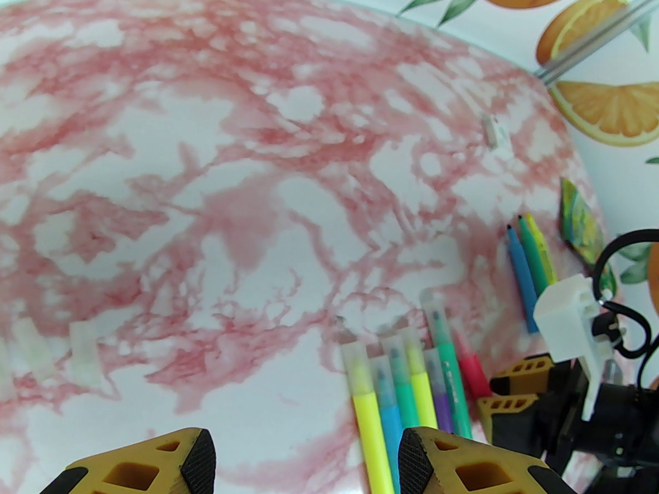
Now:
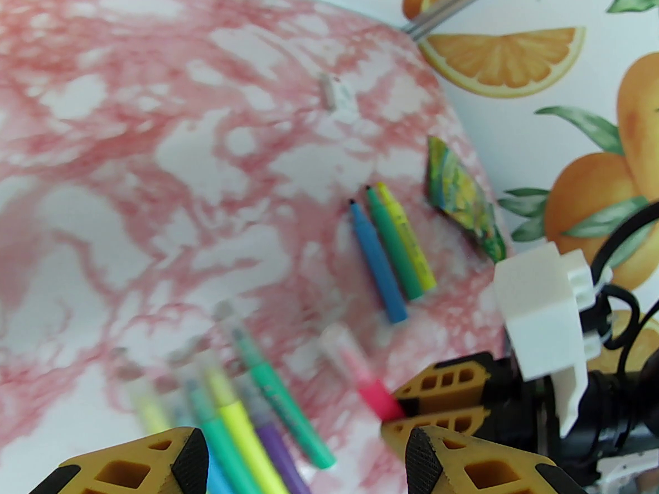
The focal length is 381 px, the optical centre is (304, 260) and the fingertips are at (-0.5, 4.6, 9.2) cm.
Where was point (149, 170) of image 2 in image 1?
[365, 176]
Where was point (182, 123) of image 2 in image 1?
[387, 142]
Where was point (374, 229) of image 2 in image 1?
[523, 252]
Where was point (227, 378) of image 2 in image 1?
[421, 351]
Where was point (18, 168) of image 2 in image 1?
[252, 152]
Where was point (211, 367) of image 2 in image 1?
[411, 341]
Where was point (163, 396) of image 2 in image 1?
[371, 359]
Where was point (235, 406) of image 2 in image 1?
[423, 375]
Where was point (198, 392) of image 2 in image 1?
[399, 360]
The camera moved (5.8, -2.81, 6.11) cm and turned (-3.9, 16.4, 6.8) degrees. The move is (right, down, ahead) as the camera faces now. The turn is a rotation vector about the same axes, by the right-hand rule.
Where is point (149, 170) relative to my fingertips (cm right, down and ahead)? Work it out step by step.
Same point in image 1: (365, 176)
Lens distortion: too large to triangulate
Estimated depth ≈ 23.2 cm
Right of the camera ≈ -10.3 cm
Down from the camera ≈ -6.0 cm
Offset = (right, down, depth) - fingertips = (-10.3, -6.0, 23.2) - (-0.5, 4.6, 9.2) = (-9.8, -10.6, 14.0) cm
Would closing now pinch that exact spot? no
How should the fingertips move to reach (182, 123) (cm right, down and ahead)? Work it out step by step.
Same point in image 1: (387, 142)
Lens distortion: too large to triangulate
Estimated depth ≈ 25.7 cm
Right of the camera ≈ -9.0 cm
Down from the camera ≈ -10.2 cm
Offset = (right, down, depth) - fingertips = (-9.0, -10.2, 25.7) - (-0.5, 4.6, 9.2) = (-8.5, -14.8, 16.5) cm
Would closing now pinch that exact spot? no
